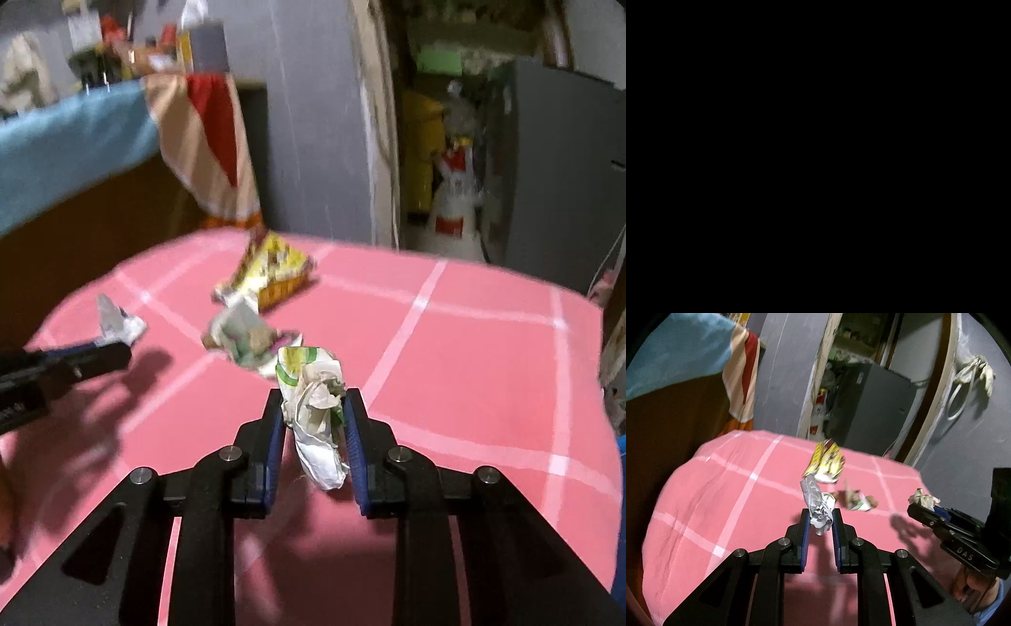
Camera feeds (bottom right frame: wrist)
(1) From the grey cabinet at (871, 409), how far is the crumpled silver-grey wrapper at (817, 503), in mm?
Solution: roughly 1044 millimeters
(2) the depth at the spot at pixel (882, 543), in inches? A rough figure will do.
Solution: Around 6 inches.
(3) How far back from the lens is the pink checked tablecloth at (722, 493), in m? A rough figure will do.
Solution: I'd say 0.14 meters.
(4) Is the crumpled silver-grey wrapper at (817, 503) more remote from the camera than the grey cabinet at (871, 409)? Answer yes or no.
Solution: No
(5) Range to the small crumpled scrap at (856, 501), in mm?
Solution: The camera is 198 millimeters from the small crumpled scrap at (856, 501).
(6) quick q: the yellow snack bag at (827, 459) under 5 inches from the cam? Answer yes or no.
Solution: No
